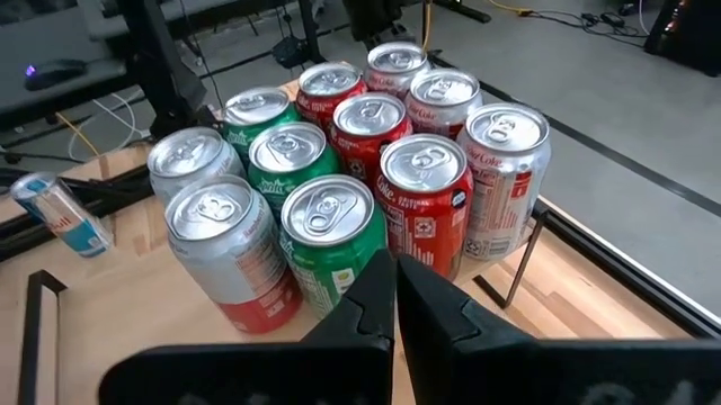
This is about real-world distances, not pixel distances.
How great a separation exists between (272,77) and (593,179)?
2.116 meters

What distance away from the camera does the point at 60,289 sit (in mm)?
332

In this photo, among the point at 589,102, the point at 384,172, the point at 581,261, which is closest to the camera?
the point at 384,172

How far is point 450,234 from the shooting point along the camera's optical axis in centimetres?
24.1

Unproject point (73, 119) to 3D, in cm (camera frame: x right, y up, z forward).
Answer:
(-200.8, 56.3, 245.9)

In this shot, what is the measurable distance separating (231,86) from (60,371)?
2.591 metres

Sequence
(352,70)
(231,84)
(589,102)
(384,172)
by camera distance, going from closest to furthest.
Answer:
(384,172) < (352,70) < (589,102) < (231,84)

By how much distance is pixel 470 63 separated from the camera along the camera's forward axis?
2567 mm

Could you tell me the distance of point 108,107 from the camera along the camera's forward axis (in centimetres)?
250.0

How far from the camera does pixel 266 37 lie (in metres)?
3.082

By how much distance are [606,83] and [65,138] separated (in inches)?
136.12

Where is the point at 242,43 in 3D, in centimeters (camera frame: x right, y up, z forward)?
(-105.4, 134.2, 305.6)

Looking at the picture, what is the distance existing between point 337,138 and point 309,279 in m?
0.109

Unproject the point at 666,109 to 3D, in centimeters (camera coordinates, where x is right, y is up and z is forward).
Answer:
(168.1, 52.1, 203.0)

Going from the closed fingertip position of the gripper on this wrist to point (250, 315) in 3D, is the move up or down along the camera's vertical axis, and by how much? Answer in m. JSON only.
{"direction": "down", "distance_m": 0.063}

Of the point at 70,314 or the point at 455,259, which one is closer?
the point at 455,259

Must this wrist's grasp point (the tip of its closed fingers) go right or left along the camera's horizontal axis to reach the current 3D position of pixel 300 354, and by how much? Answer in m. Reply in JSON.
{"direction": "left", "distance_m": 0.017}

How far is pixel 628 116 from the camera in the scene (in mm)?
2013

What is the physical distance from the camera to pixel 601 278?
452 millimetres

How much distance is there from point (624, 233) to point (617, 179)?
0.334m

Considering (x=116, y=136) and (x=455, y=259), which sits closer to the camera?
(x=455, y=259)

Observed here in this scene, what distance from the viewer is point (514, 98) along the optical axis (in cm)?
222.8

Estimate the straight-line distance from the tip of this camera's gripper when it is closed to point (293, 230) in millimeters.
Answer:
109

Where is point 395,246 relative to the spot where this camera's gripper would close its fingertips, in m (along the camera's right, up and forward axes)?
(0.009, -0.012, 0.142)

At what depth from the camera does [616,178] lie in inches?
67.40

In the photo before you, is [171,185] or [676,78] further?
[676,78]

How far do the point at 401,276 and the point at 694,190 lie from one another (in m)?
2.113
